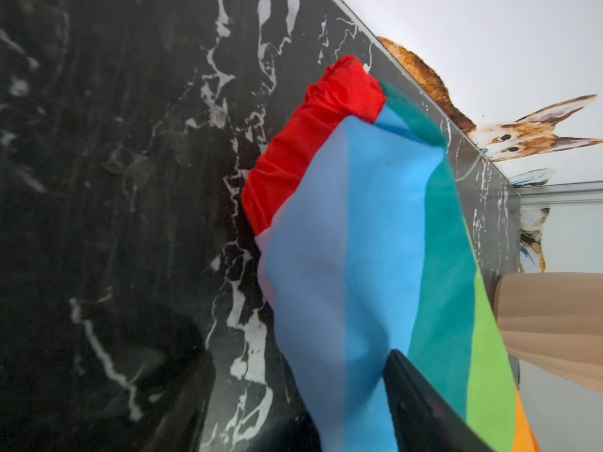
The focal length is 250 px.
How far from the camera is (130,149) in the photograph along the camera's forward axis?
0.263 ft

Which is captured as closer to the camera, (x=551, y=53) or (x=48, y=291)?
(x=48, y=291)

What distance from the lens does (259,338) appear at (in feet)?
0.37

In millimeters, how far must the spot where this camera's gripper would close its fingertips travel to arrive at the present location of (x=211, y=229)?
59

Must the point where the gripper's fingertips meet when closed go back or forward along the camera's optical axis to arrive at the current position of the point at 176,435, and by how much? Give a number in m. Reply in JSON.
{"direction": "back", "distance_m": 0.036}

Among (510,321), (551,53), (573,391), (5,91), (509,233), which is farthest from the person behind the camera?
(573,391)

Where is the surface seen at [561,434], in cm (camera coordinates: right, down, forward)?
(47.7, 35.7, 46.8)

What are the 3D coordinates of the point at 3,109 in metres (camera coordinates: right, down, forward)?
(-0.075, -0.027, 0.063)

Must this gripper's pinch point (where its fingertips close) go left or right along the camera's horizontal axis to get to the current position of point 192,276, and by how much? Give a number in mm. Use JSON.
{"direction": "left", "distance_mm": 41}

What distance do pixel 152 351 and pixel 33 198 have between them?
5.4cm

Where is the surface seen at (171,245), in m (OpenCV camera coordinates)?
(-0.045, 0.006, 0.088)

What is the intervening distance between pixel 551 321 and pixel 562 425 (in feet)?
1.12

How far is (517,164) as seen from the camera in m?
0.41

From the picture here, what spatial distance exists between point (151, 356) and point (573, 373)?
16.47 inches

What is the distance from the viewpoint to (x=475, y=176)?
30.0cm

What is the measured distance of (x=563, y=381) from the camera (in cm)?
47.3

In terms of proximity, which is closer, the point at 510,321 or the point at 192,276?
the point at 192,276

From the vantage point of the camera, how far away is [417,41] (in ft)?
0.67

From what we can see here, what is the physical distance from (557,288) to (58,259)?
17.87 inches

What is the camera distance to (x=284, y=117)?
0.12 meters

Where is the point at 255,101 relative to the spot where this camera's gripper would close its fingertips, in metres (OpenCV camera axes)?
(-0.021, -0.099, 0.012)

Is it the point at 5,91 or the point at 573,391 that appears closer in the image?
the point at 5,91

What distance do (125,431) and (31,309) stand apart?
0.04 metres

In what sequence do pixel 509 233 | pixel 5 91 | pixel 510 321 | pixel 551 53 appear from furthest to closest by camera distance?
pixel 509 233 > pixel 510 321 > pixel 551 53 > pixel 5 91

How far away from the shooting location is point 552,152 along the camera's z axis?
14.47 inches

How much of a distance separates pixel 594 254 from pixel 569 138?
10.39 inches

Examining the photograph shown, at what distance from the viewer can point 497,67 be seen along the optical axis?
0.737ft
